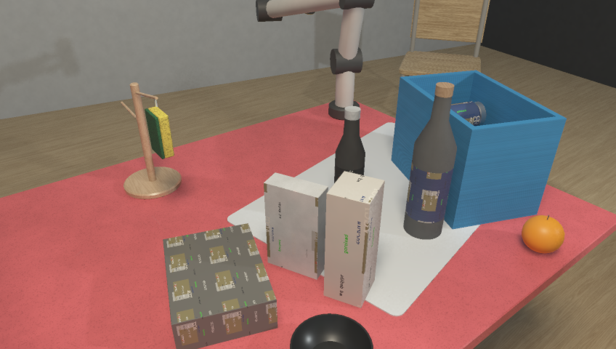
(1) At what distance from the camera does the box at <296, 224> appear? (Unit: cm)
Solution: About 76.4 cm.
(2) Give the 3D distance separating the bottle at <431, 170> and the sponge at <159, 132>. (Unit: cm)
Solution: I'd say 49.9 cm.
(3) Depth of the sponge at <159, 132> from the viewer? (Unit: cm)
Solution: I'd say 84.5 cm.
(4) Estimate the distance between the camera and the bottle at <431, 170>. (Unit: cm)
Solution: Its depth is about 82.4 cm.
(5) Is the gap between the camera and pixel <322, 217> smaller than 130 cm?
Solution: Yes.
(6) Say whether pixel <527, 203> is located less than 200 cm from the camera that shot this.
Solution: Yes.
